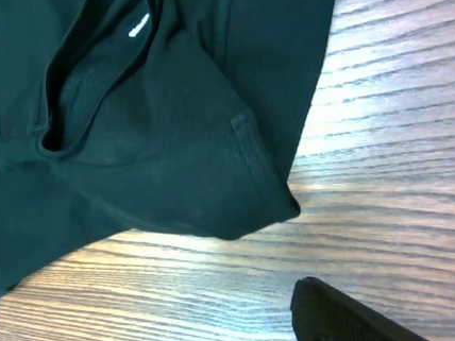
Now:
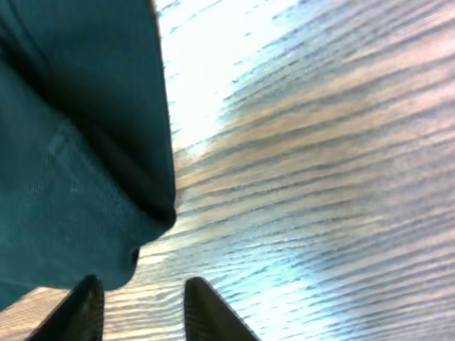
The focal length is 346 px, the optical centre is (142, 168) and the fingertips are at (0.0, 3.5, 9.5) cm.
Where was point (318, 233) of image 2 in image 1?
[409, 300]
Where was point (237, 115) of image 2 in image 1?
[373, 182]
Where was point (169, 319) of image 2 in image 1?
[244, 326]
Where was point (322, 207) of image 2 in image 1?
[421, 280]
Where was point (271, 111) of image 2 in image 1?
[404, 190]
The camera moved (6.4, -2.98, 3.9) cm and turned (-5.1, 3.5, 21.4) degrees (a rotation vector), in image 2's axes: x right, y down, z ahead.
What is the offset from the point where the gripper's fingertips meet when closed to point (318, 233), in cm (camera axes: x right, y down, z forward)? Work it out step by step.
Match in image 1: (409, 300)
Lens distortion: small
Without the rotation = (409, 300) rotated by (5.1, -3.5, -21.4) degrees = (395, 166)
Parallax in x = 395 - 318 = 77 px
Pixels from centre = 395 - 142 = 253 px
Depth = (focal length * move right - pixels from centre * move ahead) / parallax = (346 * 6.4 - 253 * 3.9) / 77 = (2214.4 - 986.7) / 77 = 1227.7 / 77 = 15.9 cm
Right of the camera = (x - centre x) * depth / focal length = (318 - 142) * 15.9 / 346 = 8.1 cm
Down from the camera = (y - centre y) * depth / focal length = (233 - 168) * 15.9 / 346 = 3.0 cm
From the fingertips = (right, down, depth) - fingertips = (8.1, 3.0, 15.9) - (0.0, 3.5, 9.5) = (8.1, -0.5, 6.4) cm
Between the fingers? no
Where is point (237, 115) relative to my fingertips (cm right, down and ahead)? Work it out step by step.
Match in image 1: (373, 182)
Lens distortion: small
Without the rotation = (373, 182) rotated by (5.1, -3.5, -21.4) degrees = (330, 73)
Parallax in x = 330 - 237 = 93 px
Pixels from centre = 330 - 142 = 188 px
Depth = (focal length * move right - pixels from centre * move ahead) / parallax = (346 * 6.4 - 188 * 3.9) / 93 = (2214.4 - 733.2) / 93 = 1481.2 / 93 = 15.9 cm
Right of the camera = (x - centre x) * depth / focal length = (237 - 142) * 15.9 / 346 = 4.4 cm
Down from the camera = (y - centre y) * depth / focal length = (115 - 168) * 15.9 / 346 = -2.4 cm
From the fingertips = (right, down, depth) - fingertips = (4.4, -2.4, 15.9) - (0.0, 3.5, 9.5) = (4.4, -5.9, 6.4) cm
Between the fingers? no
